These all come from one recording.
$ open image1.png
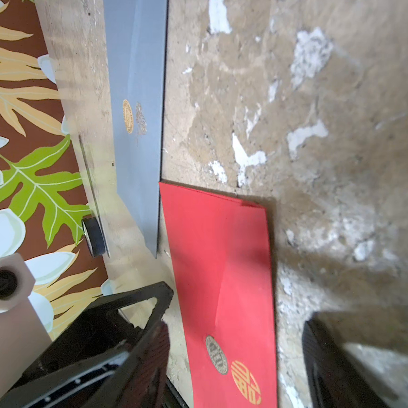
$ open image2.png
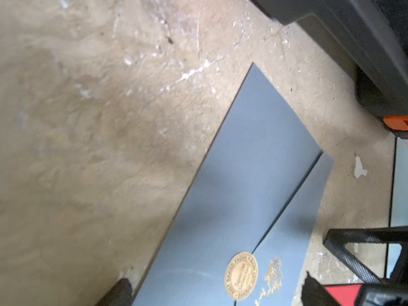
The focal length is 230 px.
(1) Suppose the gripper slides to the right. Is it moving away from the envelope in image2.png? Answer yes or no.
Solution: no
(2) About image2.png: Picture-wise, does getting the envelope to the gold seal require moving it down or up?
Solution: down
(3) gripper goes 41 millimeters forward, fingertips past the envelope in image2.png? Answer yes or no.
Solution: no
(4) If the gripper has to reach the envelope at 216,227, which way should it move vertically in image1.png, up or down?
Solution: up
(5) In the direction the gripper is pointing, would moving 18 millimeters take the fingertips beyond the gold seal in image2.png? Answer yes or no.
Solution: no
